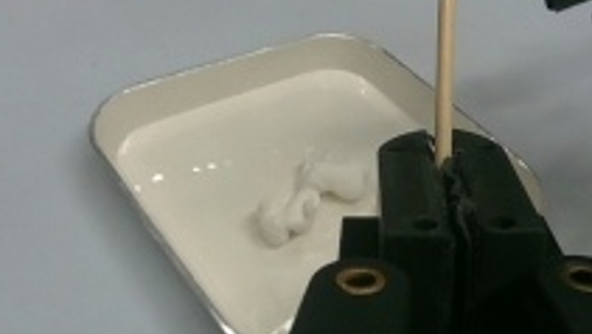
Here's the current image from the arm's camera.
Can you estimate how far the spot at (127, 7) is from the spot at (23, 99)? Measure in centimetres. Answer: 9.0 cm.
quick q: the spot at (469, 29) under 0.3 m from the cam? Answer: No.
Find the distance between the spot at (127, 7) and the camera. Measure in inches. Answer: 13.9 in.
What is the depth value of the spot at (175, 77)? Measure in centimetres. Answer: 28.1 cm.
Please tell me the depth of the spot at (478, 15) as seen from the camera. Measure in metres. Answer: 0.392 m.
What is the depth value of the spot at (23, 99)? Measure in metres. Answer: 0.292 m.
